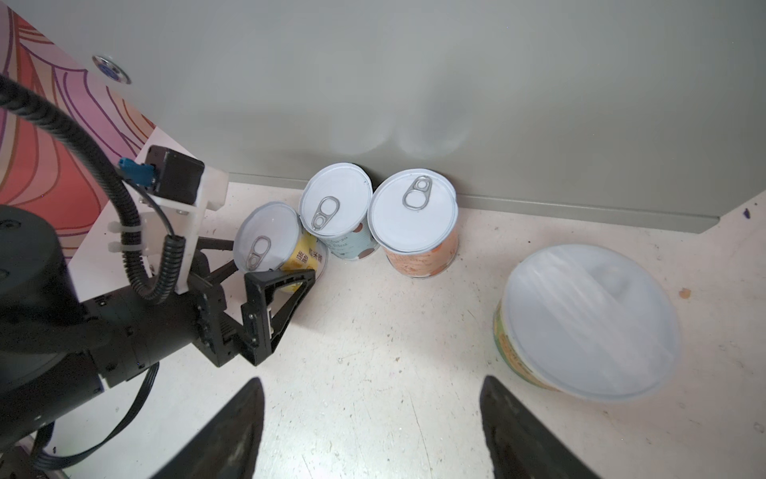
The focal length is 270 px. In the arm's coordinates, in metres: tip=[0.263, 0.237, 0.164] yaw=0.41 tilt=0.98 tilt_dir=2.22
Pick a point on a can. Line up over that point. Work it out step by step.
Can: at (413, 206)
Where the gripper would land: (424, 387)
Error right in the picture: about 0.012 m, after correcting for the viewing angle (in raw pixels, the point is left of the landing spot)
Error up in the picture: about 0.125 m
Picture right, in the arm's axes = (cos(yaw), sin(yaw)) = (cos(0.41), sin(0.41)) = (0.917, 0.399)
Picture up, in the arm's axes = (-sin(yaw), cos(yaw)) = (-0.399, 0.917)
Move = error right * picture right + error up * picture up = 0.012 * (0.917, 0.399) + 0.125 * (-0.399, 0.917) = (-0.039, 0.119) m
Target = tip + move = (0.263, 0.237) + (-0.039, 0.119) = (0.224, 0.356) m
Length of the move = sqrt((-0.039)^2 + 0.119^2) = 0.125 m
Lined up to begin with (within 0.02 m)? 0.125 >= 0.02, so no
